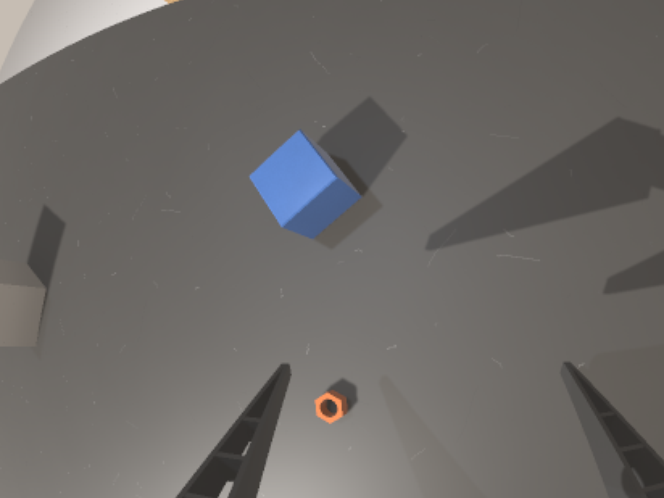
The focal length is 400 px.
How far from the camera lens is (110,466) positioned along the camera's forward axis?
0.774 ft

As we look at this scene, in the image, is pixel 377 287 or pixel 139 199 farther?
pixel 139 199

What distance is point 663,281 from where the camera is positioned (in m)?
0.126

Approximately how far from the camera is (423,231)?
172 millimetres

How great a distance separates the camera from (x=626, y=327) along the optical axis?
13.1 centimetres

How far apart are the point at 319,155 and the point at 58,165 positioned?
0.296 meters

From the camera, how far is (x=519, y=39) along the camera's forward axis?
0.165 m

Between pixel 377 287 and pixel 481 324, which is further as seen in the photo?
pixel 377 287

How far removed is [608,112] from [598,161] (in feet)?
0.089

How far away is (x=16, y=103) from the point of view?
1.333 feet

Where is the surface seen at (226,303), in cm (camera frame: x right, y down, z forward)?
(-5.7, 2.9, 20.7)

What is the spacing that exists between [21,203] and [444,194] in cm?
42.0

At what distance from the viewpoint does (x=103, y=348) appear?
0.247 meters

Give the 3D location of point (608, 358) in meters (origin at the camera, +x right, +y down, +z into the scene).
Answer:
(0.113, 0.046, 0.132)

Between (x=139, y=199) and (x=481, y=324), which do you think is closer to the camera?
(x=481, y=324)

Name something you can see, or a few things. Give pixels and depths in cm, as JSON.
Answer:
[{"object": "cube", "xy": [303, 186], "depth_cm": 16.2}, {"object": "nut", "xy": [326, 411], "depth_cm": 17.4}]

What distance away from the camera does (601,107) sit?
0.146 meters

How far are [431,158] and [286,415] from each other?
0.463ft
